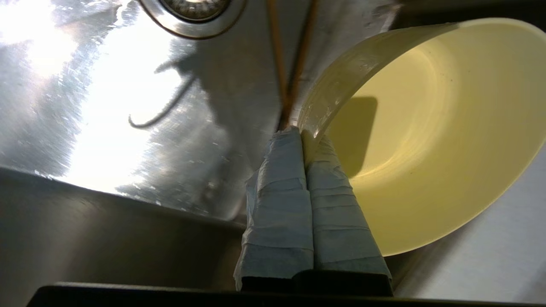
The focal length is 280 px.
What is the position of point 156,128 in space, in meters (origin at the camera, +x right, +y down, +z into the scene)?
(-0.138, -0.031, 0.321)

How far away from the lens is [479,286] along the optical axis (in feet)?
0.815

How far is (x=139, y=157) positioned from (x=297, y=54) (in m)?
0.231

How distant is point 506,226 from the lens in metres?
0.225

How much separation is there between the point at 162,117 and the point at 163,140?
0.027 m

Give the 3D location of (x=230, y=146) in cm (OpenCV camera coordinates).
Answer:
(-5.7, -1.0, 36.1)

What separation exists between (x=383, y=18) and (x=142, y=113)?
32.6 cm

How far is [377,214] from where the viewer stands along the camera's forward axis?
7.15 inches

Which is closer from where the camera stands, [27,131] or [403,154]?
[403,154]

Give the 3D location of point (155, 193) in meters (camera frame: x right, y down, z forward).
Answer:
(-0.149, 0.049, 0.345)

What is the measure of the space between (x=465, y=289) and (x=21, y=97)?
458mm

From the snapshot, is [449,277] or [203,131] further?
[203,131]

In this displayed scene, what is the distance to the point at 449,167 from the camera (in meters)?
0.173

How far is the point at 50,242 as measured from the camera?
278 mm

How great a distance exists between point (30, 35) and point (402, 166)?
1.133 feet

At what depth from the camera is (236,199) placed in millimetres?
388

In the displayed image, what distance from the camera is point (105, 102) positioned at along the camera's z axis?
0.295 m

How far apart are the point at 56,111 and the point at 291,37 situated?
0.272 metres

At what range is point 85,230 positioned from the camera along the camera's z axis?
292 millimetres

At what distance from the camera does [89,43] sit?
0.273 m

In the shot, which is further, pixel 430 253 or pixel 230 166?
pixel 230 166
